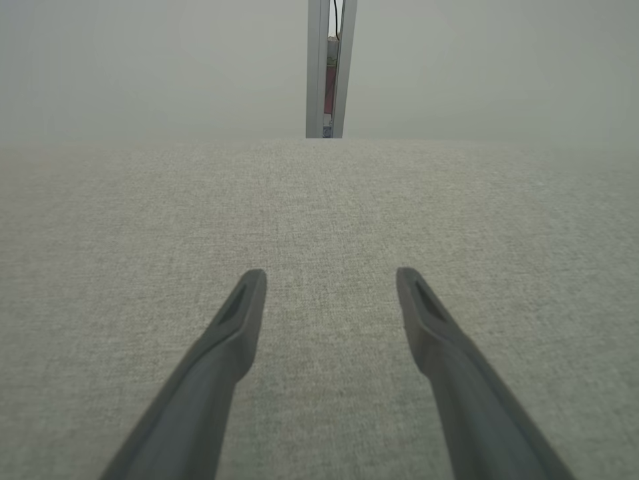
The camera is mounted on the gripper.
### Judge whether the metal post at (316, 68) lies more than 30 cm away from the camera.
Yes

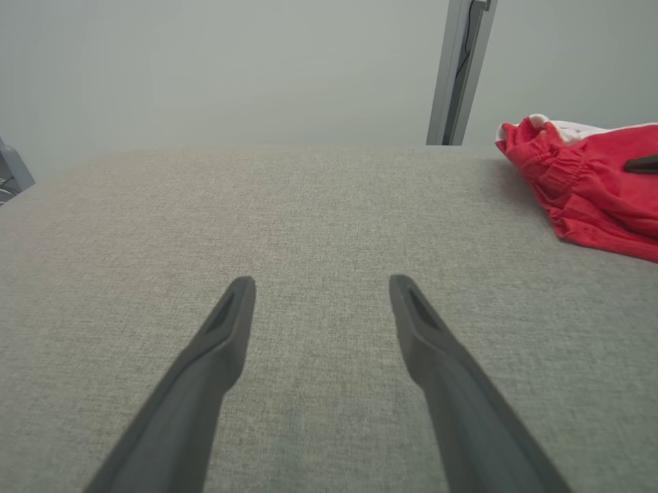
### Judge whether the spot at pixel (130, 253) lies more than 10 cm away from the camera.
Yes

